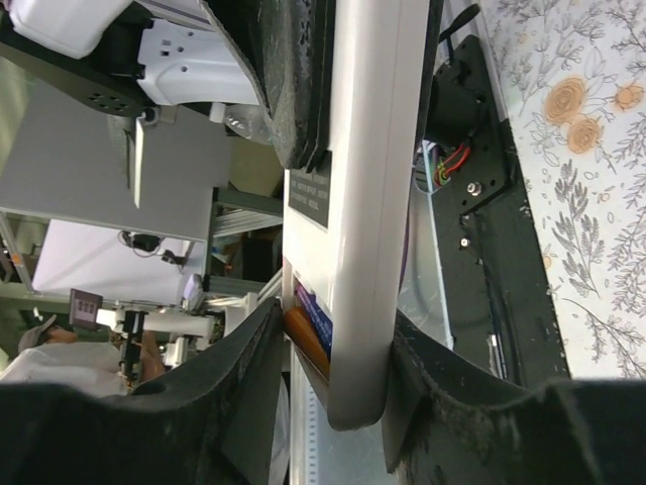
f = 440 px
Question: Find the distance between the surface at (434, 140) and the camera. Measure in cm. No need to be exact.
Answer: Its depth is about 46 cm.

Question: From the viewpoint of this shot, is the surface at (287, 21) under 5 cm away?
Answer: No

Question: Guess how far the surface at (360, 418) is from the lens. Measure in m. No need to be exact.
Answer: Estimated at 0.10 m.

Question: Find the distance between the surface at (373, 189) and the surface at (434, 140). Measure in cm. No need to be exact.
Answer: Approximately 39 cm.

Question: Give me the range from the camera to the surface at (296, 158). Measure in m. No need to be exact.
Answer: It's 0.10 m away.

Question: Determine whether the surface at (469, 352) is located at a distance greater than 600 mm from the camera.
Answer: No

